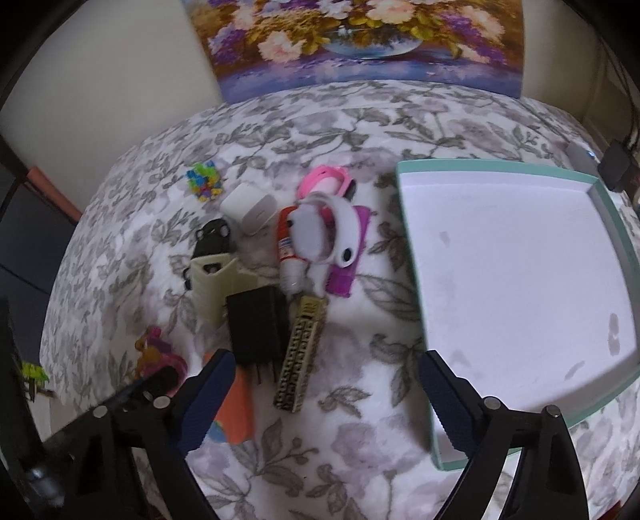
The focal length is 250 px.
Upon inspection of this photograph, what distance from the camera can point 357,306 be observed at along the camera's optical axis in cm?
18.0

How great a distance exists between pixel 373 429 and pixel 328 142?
0.957ft

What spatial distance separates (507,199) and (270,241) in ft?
0.77

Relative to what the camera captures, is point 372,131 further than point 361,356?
Yes

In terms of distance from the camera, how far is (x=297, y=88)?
35.4 cm

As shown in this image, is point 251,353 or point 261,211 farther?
point 261,211

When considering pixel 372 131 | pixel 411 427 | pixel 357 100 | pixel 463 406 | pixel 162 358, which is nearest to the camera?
pixel 463 406

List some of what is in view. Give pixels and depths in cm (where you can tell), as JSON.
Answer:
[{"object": "floral painting", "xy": [360, 44]}, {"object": "white looped band", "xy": [332, 232]}, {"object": "white rounded block", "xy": [248, 208], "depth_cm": 20.8}, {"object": "table", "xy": [360, 420], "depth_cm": 14.8}, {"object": "gold-and-black patterned bar", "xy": [302, 356], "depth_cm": 15.5}, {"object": "red-and-white tube", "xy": [286, 244], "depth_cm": 19.2}]

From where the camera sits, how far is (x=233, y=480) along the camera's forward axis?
0.463ft

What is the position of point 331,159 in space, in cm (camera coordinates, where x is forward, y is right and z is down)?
(24.5, 0.8, -13.3)

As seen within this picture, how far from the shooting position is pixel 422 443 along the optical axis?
0.13 meters

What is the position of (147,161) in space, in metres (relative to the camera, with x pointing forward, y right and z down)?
(0.397, -0.398, -0.273)

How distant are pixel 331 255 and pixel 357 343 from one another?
0.06m

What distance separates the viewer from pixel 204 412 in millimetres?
73

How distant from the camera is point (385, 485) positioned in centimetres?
12.4

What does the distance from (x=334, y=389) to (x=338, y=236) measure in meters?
0.10

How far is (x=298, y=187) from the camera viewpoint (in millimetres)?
239

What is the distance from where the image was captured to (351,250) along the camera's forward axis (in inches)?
6.61
